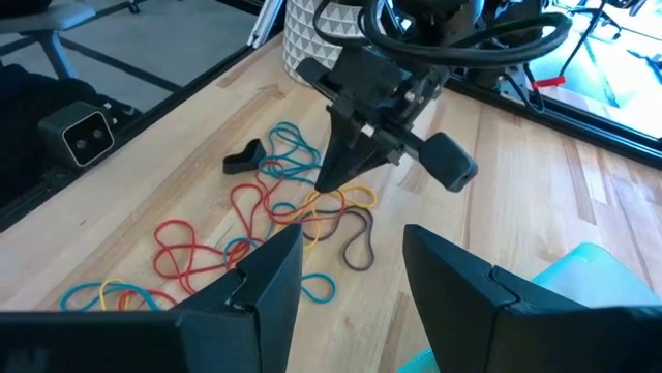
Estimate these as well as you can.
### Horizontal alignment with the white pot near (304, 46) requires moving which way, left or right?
left

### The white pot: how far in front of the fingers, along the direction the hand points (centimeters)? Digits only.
39.8

